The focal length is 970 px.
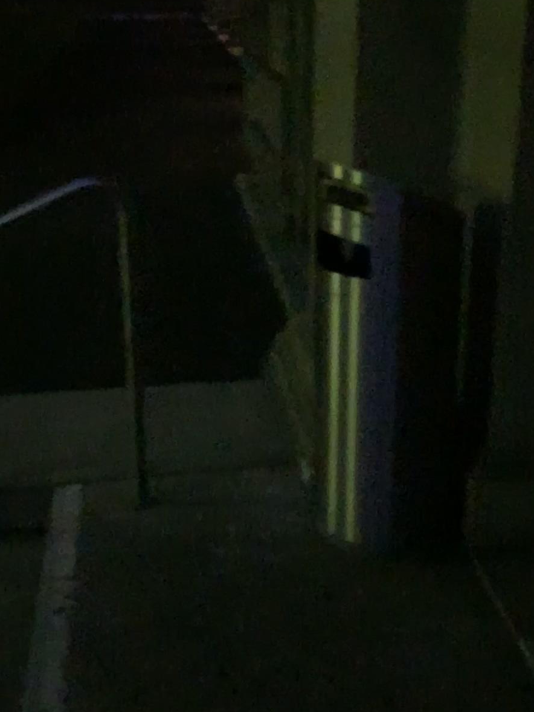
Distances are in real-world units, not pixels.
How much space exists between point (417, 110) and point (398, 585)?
4.21 feet

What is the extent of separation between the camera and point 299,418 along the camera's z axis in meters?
3.18

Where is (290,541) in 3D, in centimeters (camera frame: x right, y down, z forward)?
(6, 50, 269)

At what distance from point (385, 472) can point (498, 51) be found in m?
1.09

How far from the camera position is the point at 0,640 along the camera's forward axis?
2575 millimetres

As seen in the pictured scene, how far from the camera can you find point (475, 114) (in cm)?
250

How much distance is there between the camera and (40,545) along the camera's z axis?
114 inches

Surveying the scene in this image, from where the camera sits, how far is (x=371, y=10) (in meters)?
2.55

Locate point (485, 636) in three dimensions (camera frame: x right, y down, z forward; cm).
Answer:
(51, 65, 232)

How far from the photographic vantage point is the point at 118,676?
2221 mm

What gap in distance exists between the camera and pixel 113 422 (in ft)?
10.9

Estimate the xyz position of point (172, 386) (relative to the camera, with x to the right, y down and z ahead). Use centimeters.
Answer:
(-35, 11, 360)

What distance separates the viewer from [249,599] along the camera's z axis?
8.08ft

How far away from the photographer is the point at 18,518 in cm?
301
